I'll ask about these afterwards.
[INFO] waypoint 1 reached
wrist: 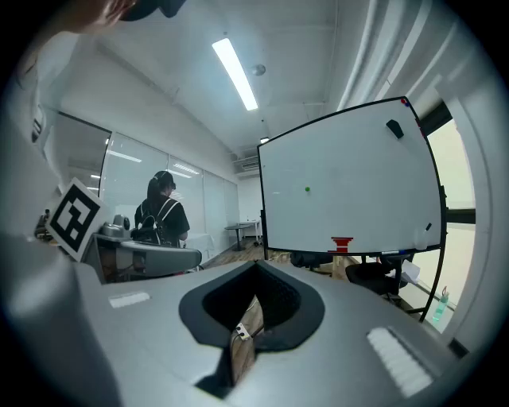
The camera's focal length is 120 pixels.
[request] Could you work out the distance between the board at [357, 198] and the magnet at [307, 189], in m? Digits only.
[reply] 0.32
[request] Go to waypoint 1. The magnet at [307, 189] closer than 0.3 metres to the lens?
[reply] no
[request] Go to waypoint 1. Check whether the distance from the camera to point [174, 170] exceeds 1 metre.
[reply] yes
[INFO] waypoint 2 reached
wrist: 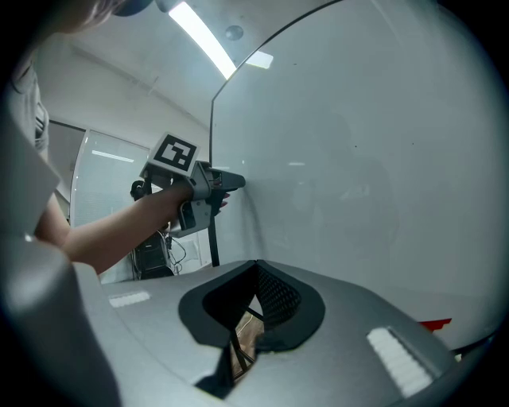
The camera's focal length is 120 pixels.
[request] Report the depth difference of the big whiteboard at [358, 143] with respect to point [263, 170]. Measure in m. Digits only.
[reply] -0.13
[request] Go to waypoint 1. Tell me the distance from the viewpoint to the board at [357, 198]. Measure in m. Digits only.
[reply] 0.57
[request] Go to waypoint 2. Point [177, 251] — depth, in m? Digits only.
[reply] 1.47
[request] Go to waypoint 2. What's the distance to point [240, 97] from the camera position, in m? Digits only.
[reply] 0.31
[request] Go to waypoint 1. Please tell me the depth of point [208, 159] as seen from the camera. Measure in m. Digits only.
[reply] 3.12
